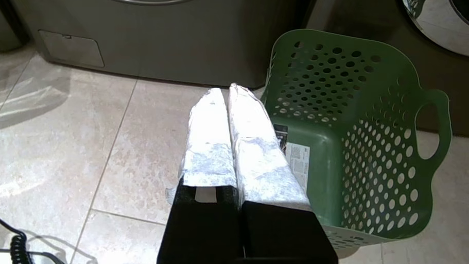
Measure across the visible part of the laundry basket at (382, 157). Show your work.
Real size ≈ 39.2 cm
Opposite edges: (323, 32), (417, 232)
Size in pixels = √((417 - 323)² + (232 - 32)²) = 221 px
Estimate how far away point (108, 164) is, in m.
0.841
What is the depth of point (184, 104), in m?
0.943
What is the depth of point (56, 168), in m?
0.831
